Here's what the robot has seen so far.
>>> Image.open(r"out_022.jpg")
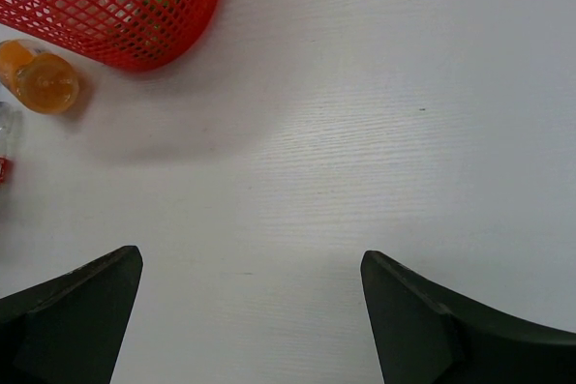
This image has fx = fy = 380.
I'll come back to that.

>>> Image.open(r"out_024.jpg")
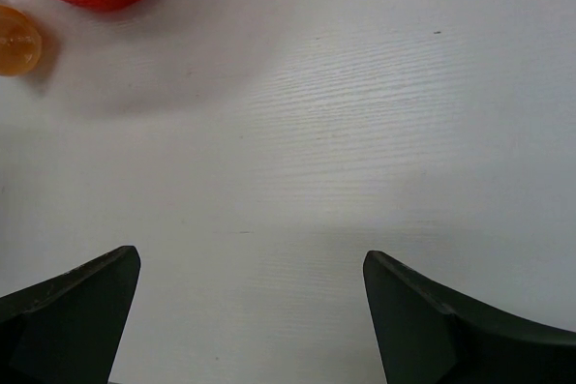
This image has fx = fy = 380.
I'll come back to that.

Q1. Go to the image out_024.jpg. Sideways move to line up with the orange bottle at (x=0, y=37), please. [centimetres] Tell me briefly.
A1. It comes to 24.9 cm left.

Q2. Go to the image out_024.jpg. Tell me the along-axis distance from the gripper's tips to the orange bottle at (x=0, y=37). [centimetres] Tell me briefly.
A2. Looks like 27.4 cm.

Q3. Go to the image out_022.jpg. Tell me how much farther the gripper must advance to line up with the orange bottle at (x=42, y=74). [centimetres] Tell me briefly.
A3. 28.8 cm ahead.

